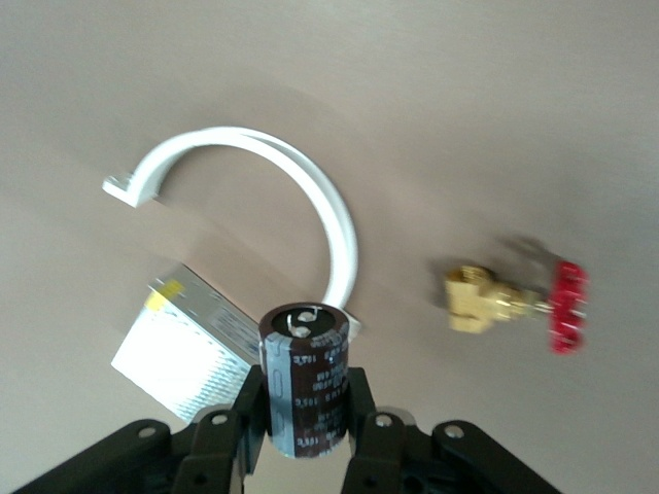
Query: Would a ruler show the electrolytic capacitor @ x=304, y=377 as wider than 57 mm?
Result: No.
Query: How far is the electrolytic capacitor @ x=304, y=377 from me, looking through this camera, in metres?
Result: 0.125 m.
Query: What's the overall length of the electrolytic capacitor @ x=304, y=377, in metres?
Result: 0.052 m.
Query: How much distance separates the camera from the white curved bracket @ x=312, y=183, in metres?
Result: 0.231 m.
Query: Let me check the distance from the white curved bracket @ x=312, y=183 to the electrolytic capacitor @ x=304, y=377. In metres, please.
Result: 0.132 m.
